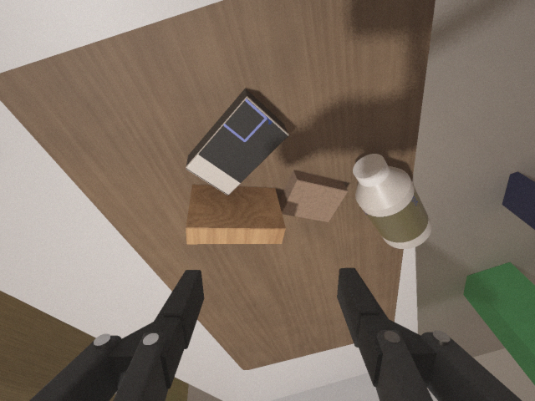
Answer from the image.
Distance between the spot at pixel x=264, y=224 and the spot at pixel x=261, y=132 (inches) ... 3.1
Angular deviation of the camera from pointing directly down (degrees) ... 39
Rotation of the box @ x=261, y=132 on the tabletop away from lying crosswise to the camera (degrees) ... 46
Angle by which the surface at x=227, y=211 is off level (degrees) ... 90
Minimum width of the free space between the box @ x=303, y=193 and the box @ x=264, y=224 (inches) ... 0.3
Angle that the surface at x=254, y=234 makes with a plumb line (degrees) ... 90
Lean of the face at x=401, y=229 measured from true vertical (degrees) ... 77
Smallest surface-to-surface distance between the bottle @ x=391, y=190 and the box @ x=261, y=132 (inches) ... 3.1
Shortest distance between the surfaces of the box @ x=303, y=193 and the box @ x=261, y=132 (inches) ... 1.7
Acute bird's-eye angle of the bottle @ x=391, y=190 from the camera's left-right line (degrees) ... 53
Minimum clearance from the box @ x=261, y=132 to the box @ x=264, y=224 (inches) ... 0.2
